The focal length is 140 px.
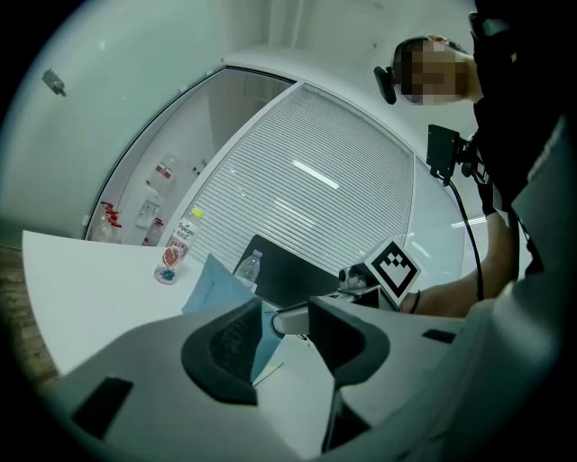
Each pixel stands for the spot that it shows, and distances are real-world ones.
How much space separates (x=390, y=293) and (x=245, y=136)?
942mm

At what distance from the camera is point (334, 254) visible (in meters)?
0.682

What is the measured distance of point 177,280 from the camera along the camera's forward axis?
0.322m

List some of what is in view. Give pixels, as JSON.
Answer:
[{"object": "raised cover", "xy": [215, 284]}]

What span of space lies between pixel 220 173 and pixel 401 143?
1543mm

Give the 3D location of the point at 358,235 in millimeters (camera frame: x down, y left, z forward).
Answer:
(29, -408, 715)

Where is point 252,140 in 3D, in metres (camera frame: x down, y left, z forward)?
(-0.546, 0.202, 0.726)

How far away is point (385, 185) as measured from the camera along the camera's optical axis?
0.803 m

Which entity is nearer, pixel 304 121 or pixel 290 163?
pixel 290 163

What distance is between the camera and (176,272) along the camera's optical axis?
0.960 feet

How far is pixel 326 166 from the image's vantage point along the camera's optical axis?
75.7 centimetres

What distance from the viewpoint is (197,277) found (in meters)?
0.425

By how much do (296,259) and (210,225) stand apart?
44.8 centimetres

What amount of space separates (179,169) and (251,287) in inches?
76.83

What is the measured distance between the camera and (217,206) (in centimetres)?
64.3

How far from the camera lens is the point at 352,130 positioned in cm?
85.1

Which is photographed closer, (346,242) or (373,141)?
(346,242)

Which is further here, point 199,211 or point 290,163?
point 290,163
